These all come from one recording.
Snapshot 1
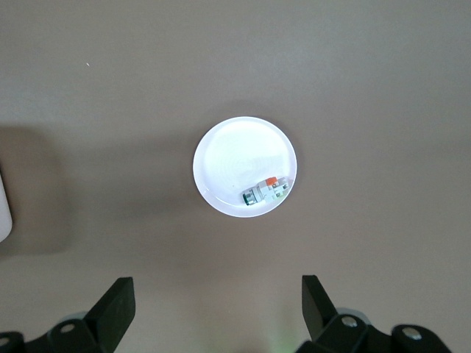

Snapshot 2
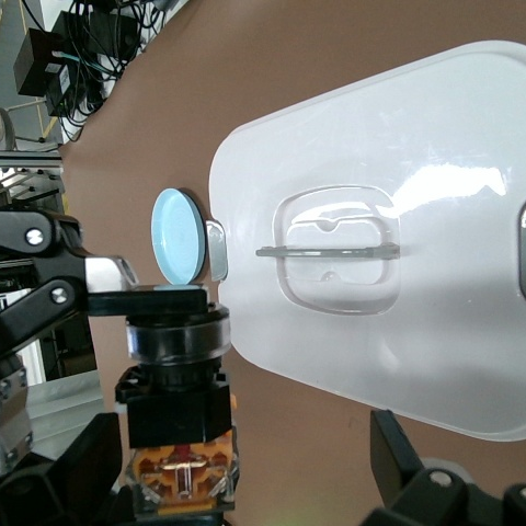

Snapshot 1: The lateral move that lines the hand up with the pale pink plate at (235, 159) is 1 centimeter to the right.
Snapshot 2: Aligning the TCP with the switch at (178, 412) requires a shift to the left.
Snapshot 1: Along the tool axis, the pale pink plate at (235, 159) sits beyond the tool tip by 36 centimeters.
